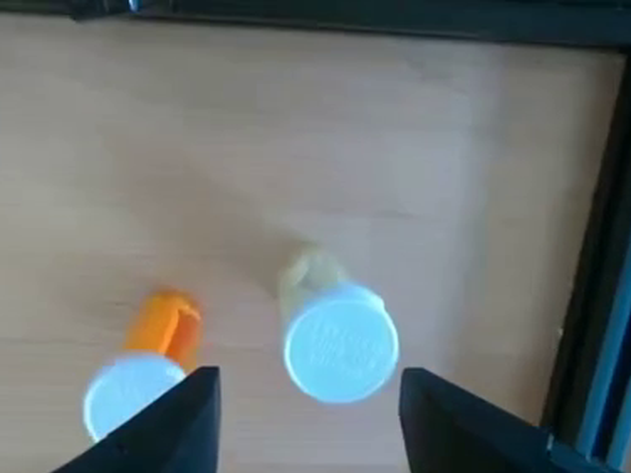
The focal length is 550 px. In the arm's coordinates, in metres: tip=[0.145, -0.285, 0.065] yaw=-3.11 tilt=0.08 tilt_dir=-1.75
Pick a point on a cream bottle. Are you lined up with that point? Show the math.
Cream bottle: pixel (334, 337)
Going straight down, the gripper lands at: (305, 364)
Gap right in the image ~ 0.007 m
Gap up in the image ~ 0.006 m
Image right, in the arm's axes = (cos(yaw), sin(yaw)) = (cos(-3.11), sin(-3.11)) = (-1.000, -0.032)
Image up, in the arm's axes = (-sin(yaw), cos(yaw)) = (0.032, -1.000)
Move = gap right * image right + gap up * image up = 0.007 * (-1.000, -0.032) + 0.006 * (0.032, -1.000) = (-0.007, -0.006) m
Goal = tip + move = (0.145, -0.285) + (-0.007, -0.006) = (0.138, -0.291) m
Length of the move = sqrt((-0.007)**2 + (-0.006)**2) = 0.009 m
Lined up (within 0.02 m)? 0.009 < 0.02, so yes
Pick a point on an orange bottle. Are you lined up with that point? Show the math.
Orange bottle: pixel (148, 359)
Going straight down, the gripper lands at: (305, 364)
Gap right in the image ~ -0.036 m
Gap up in the image ~ -0.002 m
Image right, in the arm's axes = (cos(yaw), sin(yaw)) = (cos(-3.11), sin(-3.11)) = (-1.000, -0.032)
Image up, in the arm's axes = (-sin(yaw), cos(yaw)) = (0.032, -1.000)
Move = gap right * image right + gap up * image up = -0.036 * (-1.000, -0.032) + (-0.002) * (0.032, -1.000) = (0.036, 0.003) m
Goal = tip + move = (0.145, -0.285) + (0.036, 0.003) = (0.181, -0.282) m
Length of the move = sqrt(0.036**2 + 0.003**2) = 0.036 m
Lined up (within 0.02 m)? 0.036 >= 0.02, so no
